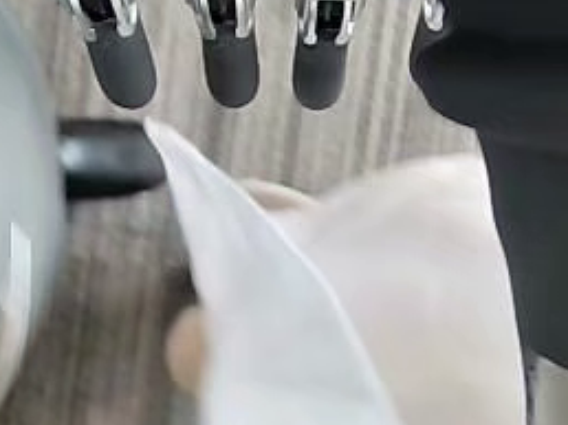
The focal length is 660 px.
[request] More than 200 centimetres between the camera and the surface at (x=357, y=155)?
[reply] No.
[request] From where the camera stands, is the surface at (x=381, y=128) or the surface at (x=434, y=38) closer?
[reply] surface at (x=434, y=38)
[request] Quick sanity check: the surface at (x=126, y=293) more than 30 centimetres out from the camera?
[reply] Yes.
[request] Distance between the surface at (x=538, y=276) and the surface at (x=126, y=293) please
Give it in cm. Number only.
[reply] 54.6
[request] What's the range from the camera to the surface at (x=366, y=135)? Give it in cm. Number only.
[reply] 63.2
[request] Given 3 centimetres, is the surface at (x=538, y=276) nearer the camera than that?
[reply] No.
